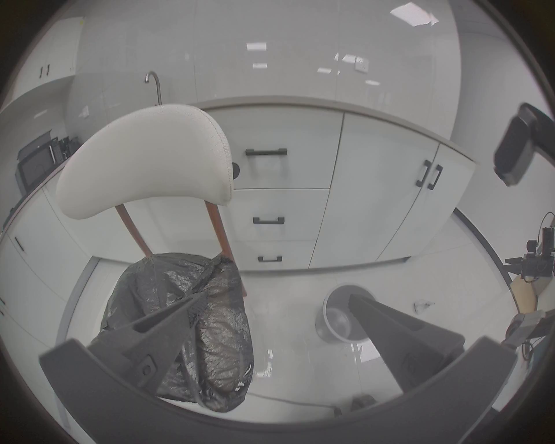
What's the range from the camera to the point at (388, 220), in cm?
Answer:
Roughly 53.7 cm.
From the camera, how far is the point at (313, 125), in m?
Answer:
About 0.316 m from the camera.
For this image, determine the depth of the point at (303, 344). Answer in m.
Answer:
It's about 0.549 m away.
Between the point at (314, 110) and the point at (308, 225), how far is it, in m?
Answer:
Around 0.360 m.
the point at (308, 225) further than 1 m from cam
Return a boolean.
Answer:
false
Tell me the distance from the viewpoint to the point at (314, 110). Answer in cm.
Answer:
29.3 cm, roughly.
